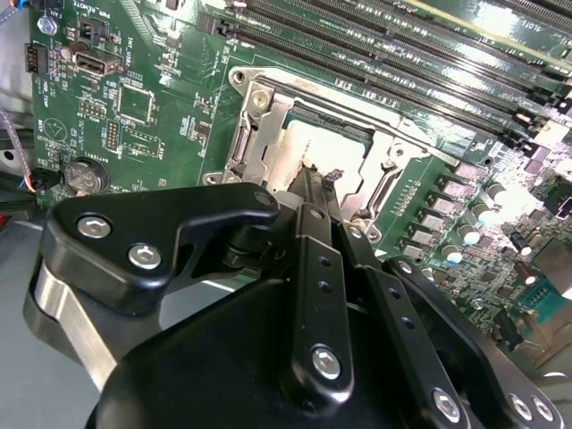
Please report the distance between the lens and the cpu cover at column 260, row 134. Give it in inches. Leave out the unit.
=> 6.6
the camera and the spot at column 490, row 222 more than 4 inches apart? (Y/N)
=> Y.
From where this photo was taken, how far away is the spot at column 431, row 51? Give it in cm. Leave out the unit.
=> 14.7
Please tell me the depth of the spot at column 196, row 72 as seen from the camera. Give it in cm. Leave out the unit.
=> 16.2
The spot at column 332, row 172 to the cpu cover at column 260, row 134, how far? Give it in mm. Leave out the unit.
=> 39
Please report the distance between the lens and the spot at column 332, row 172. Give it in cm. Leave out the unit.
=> 17.4
